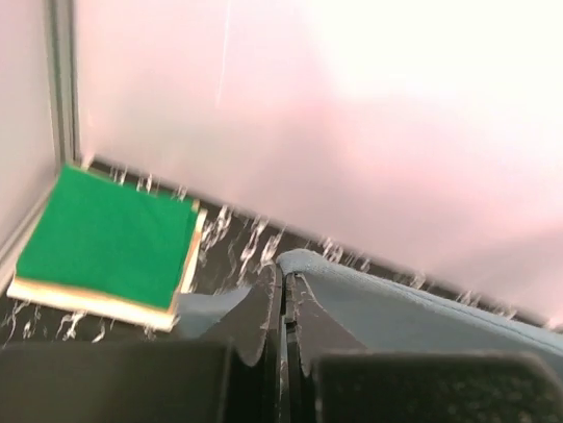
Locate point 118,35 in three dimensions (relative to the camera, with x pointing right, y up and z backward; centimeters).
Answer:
(-23.4, 25.1, -59.2)

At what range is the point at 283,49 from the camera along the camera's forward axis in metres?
0.566

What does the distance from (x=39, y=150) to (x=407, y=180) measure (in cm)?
61.6

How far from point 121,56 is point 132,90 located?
2.19 inches

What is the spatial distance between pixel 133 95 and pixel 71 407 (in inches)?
27.62

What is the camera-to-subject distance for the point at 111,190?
2.294 ft

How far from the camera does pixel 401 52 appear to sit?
1.782ft

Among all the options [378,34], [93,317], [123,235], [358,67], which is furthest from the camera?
[123,235]

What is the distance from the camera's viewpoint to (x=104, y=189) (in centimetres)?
69.4

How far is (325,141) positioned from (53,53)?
1.387 ft

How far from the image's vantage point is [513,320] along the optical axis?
0.916 m

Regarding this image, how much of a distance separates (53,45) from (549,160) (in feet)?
2.515

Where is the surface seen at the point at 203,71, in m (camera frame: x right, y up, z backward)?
(-0.116, 0.208, -0.613)

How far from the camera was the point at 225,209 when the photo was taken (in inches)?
32.72

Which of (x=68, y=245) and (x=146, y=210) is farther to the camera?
(x=146, y=210)

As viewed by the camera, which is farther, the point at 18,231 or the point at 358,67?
the point at 18,231

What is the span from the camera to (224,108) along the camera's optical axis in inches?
25.84

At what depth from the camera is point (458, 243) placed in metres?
0.810

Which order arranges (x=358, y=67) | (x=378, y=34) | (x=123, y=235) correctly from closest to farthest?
(x=378, y=34)
(x=358, y=67)
(x=123, y=235)

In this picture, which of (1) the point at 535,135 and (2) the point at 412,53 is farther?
(1) the point at 535,135

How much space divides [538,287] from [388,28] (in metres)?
0.693

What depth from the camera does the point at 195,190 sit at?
0.815 meters

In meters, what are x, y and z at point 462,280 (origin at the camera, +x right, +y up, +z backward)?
(0.413, -0.158, -0.906)
